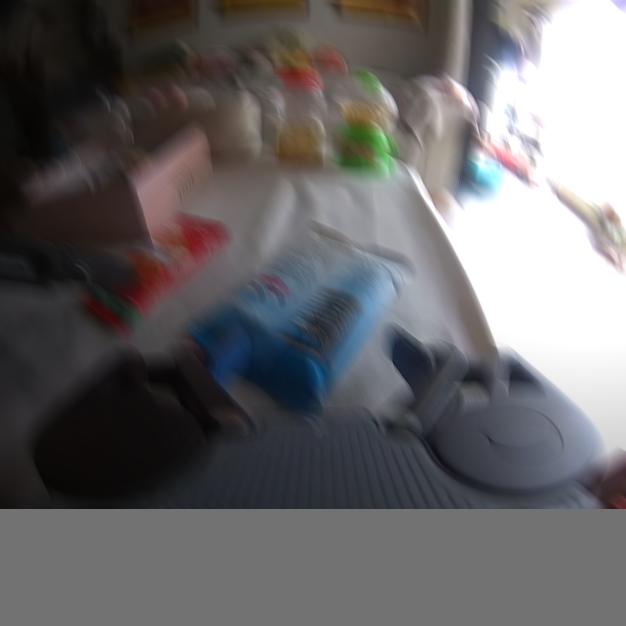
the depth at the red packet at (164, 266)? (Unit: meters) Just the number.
0.215
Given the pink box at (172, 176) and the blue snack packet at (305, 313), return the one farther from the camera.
pink box
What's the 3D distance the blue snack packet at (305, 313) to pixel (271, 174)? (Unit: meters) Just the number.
0.284
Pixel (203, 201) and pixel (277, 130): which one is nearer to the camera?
pixel (203, 201)
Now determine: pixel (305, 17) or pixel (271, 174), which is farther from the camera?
pixel (305, 17)
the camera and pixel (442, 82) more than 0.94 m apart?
yes
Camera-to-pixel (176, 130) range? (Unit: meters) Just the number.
0.363
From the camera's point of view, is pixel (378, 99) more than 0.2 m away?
yes
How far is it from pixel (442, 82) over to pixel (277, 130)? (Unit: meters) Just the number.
1.564
